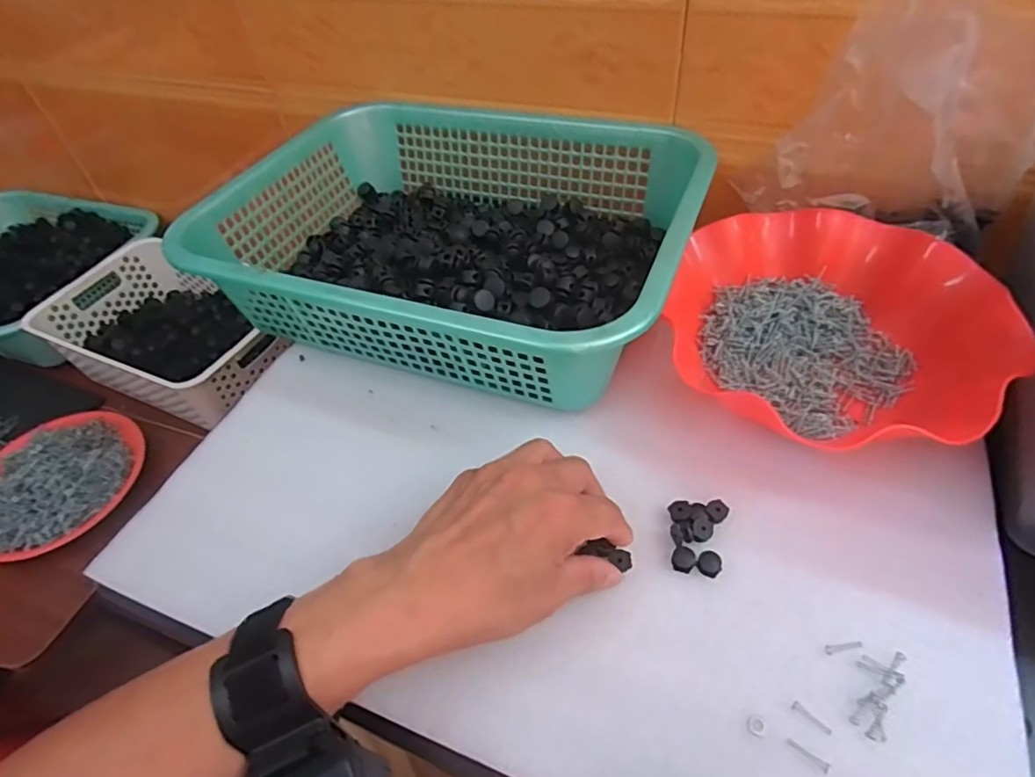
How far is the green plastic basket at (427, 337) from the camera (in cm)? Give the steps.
Edge pixels: (192, 206), (655, 320)
Real span ≈ 40.7 cm
Span in the image = √((655 − 192)² + (320 − 206)²) = 477 px
Focal length ≈ 590 px
Distance = focal length × real span / span in the image = 590 × 40.7 / 477 = 50.3 cm
